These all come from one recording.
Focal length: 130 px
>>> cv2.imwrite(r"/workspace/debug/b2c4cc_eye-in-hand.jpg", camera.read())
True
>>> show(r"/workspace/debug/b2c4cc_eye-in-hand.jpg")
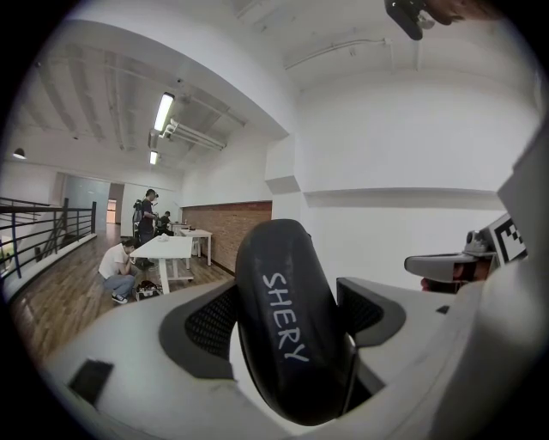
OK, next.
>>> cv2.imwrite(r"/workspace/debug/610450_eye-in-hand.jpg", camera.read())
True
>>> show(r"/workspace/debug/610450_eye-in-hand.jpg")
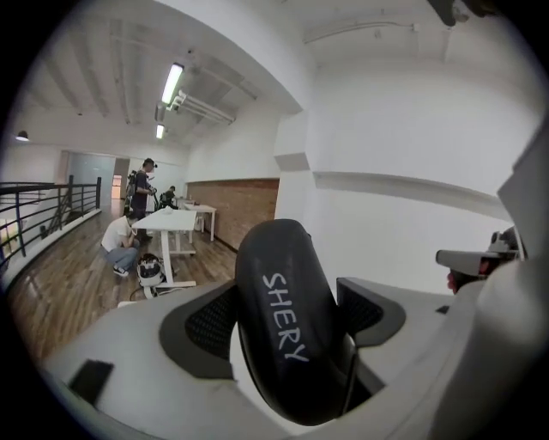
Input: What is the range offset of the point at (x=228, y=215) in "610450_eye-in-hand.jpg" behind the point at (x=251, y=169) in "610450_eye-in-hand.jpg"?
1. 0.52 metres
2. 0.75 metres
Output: 1. 0.52 metres
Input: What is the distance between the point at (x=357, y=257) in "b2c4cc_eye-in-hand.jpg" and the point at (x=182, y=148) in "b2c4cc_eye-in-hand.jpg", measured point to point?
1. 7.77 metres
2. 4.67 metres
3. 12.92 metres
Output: 2. 4.67 metres
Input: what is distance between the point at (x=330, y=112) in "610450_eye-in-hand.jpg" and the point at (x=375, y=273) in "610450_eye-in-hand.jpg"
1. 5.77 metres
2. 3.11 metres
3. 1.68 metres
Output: 3. 1.68 metres
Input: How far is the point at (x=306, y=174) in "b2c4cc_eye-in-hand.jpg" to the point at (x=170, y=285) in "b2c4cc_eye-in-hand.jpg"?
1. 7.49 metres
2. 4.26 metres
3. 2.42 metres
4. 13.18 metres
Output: 3. 2.42 metres
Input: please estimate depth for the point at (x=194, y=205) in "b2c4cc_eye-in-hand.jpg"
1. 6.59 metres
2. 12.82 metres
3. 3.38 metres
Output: 3. 3.38 metres
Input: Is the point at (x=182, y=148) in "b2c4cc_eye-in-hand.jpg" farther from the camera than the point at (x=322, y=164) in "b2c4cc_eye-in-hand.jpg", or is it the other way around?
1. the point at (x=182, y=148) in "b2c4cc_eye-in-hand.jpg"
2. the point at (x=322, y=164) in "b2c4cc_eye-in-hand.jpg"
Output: 1. the point at (x=182, y=148) in "b2c4cc_eye-in-hand.jpg"
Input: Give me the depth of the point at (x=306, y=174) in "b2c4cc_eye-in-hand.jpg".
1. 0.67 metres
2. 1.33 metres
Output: 2. 1.33 metres
